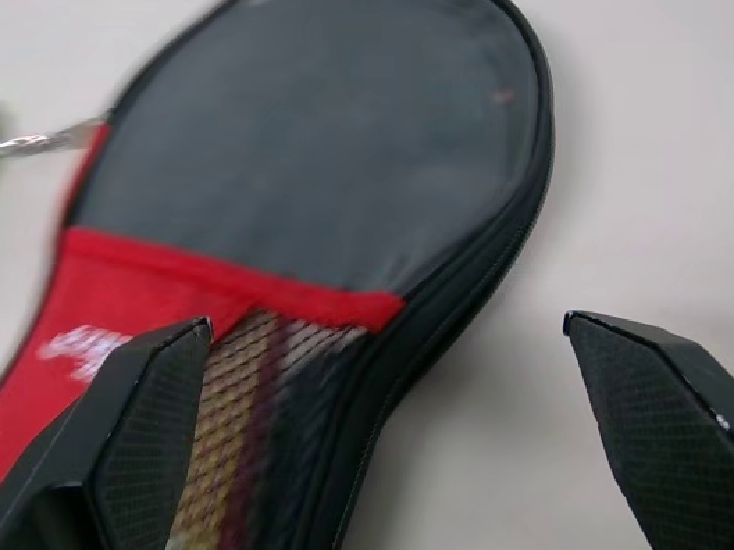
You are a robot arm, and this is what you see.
From the lens, the spot at x=109, y=268 is about 18.6 centimetres away.
From the lens, the spot at x=143, y=353 is about 7.7 centimetres away.
From the lens, the spot at x=188, y=260 is about 18.3 centimetres away.
From the lens, the spot at x=420, y=379 is about 16.2 centimetres away.
From the lens, the spot at x=718, y=520 is about 6.6 centimetres away.
From the lens, the spot at x=192, y=375 is about 9.2 centimetres away.
The range from the camera to the spot at x=21, y=363 is 17.2 centimetres.
